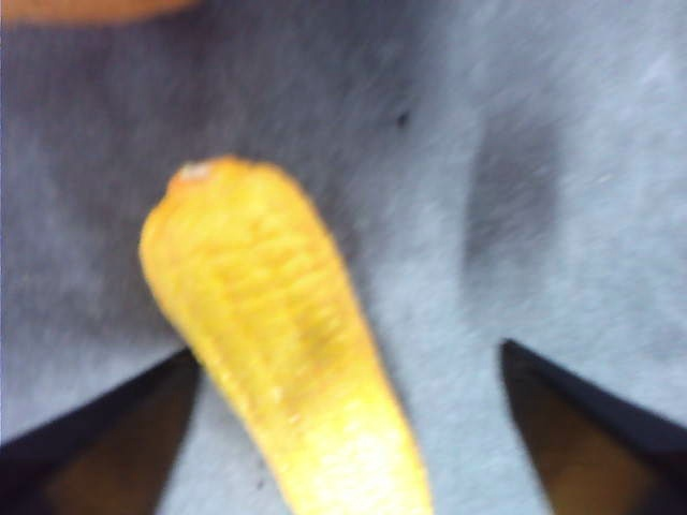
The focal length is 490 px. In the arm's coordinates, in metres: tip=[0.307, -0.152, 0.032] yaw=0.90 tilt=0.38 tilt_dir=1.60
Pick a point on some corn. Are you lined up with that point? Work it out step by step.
Corn: at (278, 344)
Spot straight below the gripper: (329, 333)
Offset right in the image ≈ -0.022 m
Offset up in the image ≈ 0.010 m (as if seen from straight overhead; perspective puts the point's pixel below the landing spot)
Image right, in the arm's axes = (cos(yaw), sin(yaw)) = (cos(0.90), sin(0.90)) = (0.622, 0.783)
Image up, in the arm's axes = (-sin(yaw), cos(yaw)) = (-0.783, 0.622)
Move = offset right · image right + offset up · image up = -0.022 · (0.622, 0.783) + 0.010 · (-0.783, 0.622) = (-0.022, -0.011) m
Goal = tip + move = (0.307, -0.152) + (-0.022, -0.011) = (0.285, -0.163) m
Distance to move = √((-0.022)² + (-0.011)²) = 0.025 m
Lined up (within 0.02 m)? 0.025 ≥ 0.02, so no
